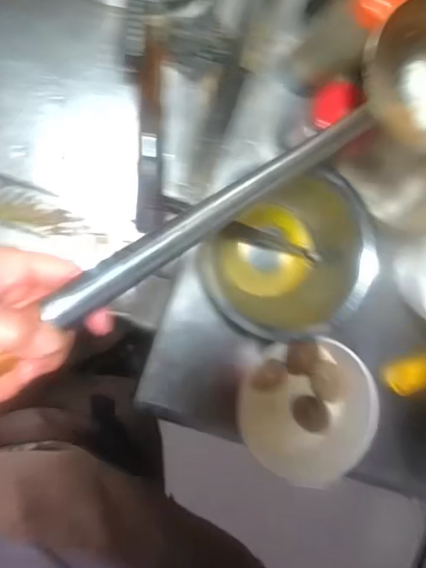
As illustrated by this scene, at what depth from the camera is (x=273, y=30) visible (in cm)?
62.4

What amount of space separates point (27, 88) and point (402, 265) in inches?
21.62

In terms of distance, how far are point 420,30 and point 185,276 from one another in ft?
1.171

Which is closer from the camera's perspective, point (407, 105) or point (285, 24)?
point (407, 105)

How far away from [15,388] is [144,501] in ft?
0.416

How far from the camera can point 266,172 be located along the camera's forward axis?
0.330 m

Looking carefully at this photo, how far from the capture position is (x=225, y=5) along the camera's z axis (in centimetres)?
68.5

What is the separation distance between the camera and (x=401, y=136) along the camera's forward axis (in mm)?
397

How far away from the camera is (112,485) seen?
0.335 m

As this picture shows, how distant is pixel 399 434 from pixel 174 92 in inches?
23.06

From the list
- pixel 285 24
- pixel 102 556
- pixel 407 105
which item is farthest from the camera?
pixel 285 24

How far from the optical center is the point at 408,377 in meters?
0.664

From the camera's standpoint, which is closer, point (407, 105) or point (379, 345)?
point (407, 105)

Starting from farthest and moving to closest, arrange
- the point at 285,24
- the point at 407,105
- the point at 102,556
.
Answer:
the point at 285,24, the point at 407,105, the point at 102,556

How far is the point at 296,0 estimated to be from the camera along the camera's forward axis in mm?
602

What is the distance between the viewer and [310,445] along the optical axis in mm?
630

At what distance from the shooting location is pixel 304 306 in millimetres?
643

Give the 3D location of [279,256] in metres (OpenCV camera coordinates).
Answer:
(0.085, -0.040, 0.638)

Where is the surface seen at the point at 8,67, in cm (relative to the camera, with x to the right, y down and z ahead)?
(-27.4, -29.2, 61.6)

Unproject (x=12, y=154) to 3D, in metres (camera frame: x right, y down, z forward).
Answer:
(-0.275, -0.180, 0.642)

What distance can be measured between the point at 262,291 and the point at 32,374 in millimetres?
415

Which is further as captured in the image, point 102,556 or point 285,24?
point 285,24

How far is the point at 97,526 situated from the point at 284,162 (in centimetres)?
25.2
